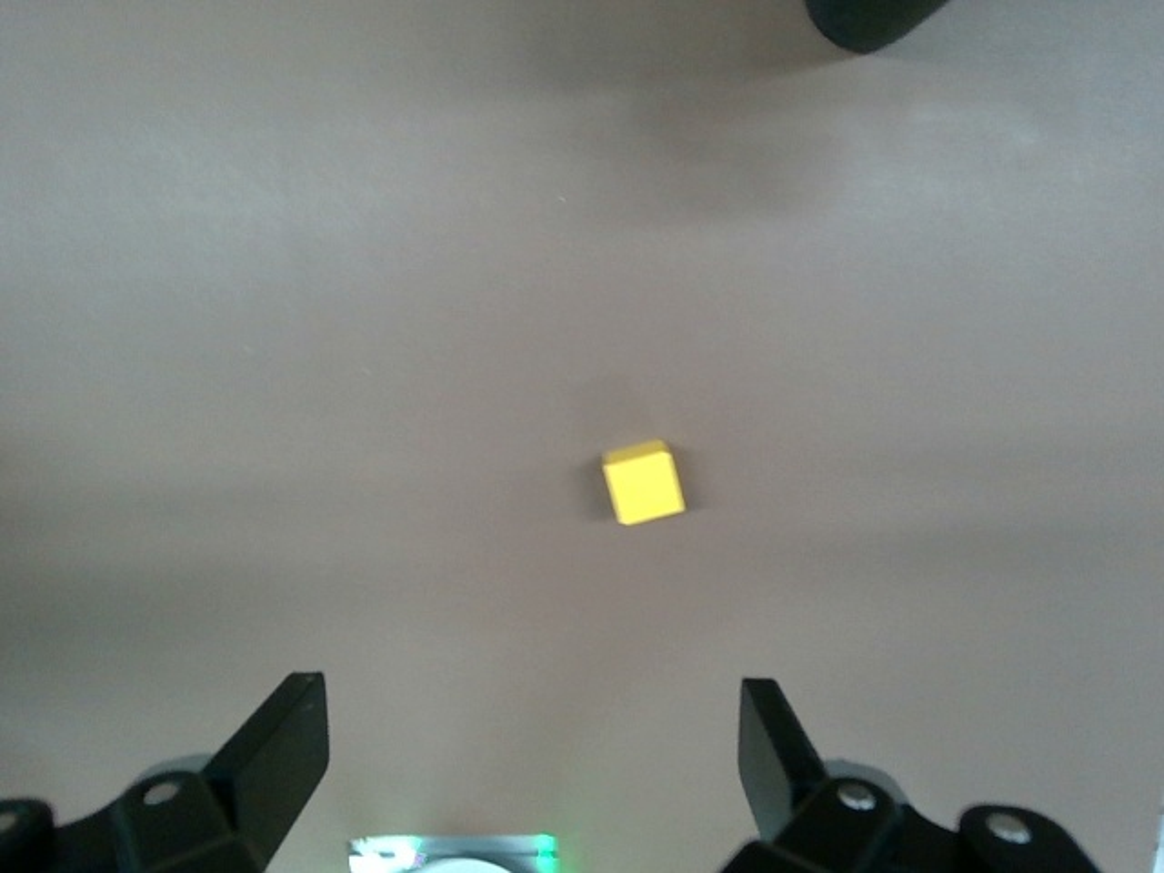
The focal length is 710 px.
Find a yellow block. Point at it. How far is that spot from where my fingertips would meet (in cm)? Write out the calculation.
Where the fingertips would meet: pixel (540, 695), depth: about 16.4 cm
Yellow block: pixel (644, 484), depth: about 54.8 cm
Forward = object depth - fingertip depth = 54.8 - 16.4 = 38.4 cm
Right of the fingertips: about 5.6 cm
Down from the fingertips: about -2.5 cm
Straight-line distance = sqrt(forward^2 + right^2 + down^2) = sqrt(38.4^2 + 5.6^2 + (-2.5)^2) = 38.9 cm
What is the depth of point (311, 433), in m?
0.59
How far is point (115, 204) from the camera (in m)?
0.56
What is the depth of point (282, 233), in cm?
55.9
